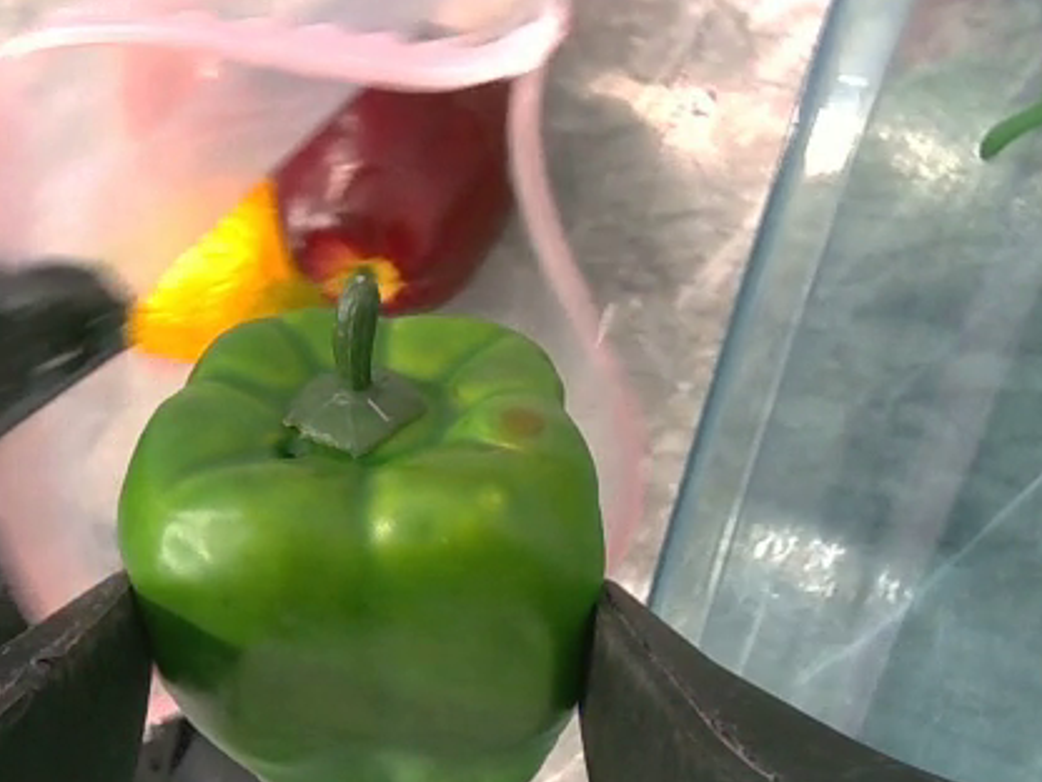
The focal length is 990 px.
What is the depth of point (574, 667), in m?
0.134
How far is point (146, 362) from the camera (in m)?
0.469
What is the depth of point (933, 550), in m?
0.264
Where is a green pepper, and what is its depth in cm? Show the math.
Pixel: (356, 562)
Edge pixels: (124, 551), (605, 571)
Apparent size = √((605 - 124)² + (571 - 551)²) = 481 px
True size ≈ 6.4 cm
Depth = focal length × true size / apparent size = 990 × 6.4 / 481 = 13.2 cm
